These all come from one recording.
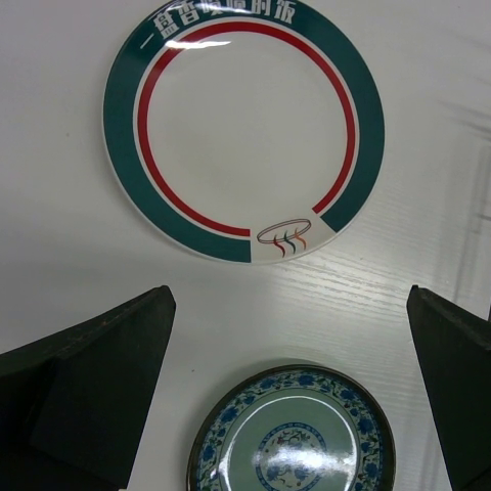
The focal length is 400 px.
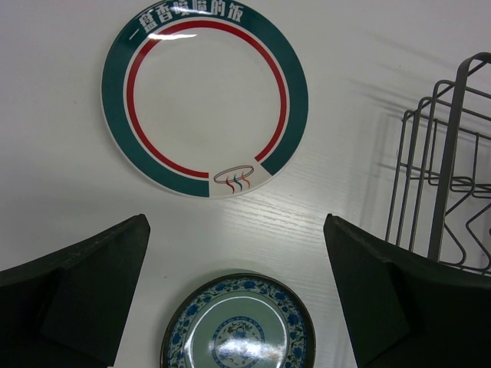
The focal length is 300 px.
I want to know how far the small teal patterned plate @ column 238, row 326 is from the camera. 29.6 centimetres
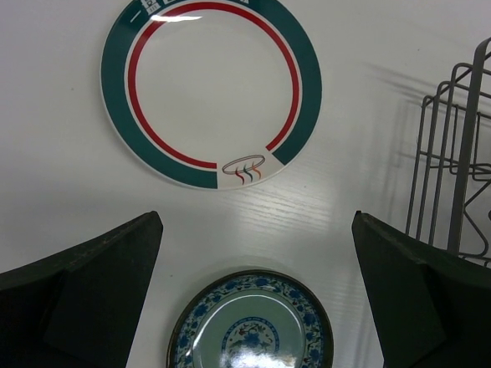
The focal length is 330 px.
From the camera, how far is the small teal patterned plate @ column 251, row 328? 30.1 centimetres
